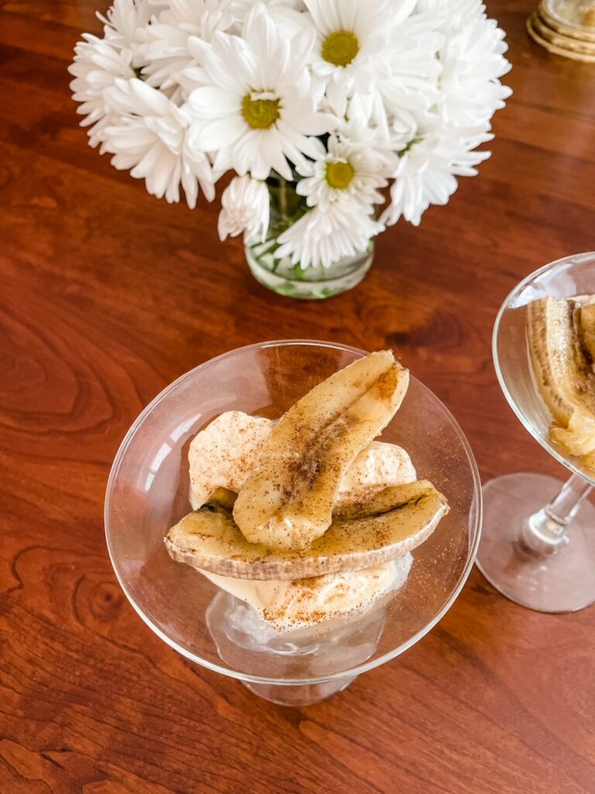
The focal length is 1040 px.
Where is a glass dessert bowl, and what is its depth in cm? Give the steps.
Location: (226, 614)
Endpoints: (111, 471), (461, 585)
Size in the image = √((461 − 111)² + (585 − 471)²) = 368 px
Real size ≈ 12.5 cm
Depth = focal length × real size ÷ size in the image = 1040 × 12.5 ÷ 368 = 35.3 cm
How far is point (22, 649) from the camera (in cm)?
37.8
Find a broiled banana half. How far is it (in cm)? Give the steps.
Location: (327, 554)
Endpoints: (172, 556), (438, 520)
Size in the image = √((438 − 172)² + (556 − 520)²) = 268 px
Real size ≈ 8.7 cm
Depth = focal length × real size ÷ size in the image = 1040 × 8.7 ÷ 268 = 33.8 cm
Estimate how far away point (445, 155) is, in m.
0.382
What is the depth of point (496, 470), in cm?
42.7
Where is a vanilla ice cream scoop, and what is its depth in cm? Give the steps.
Location: (317, 594)
Endpoints: (207, 578), (404, 583)
Size in the image = √((404 − 207)² + (583 − 578)²) = 197 px
Real size ≈ 6.5 cm
Depth = focal length × real size ÷ size in the image = 1040 × 6.5 ÷ 197 = 34.3 cm
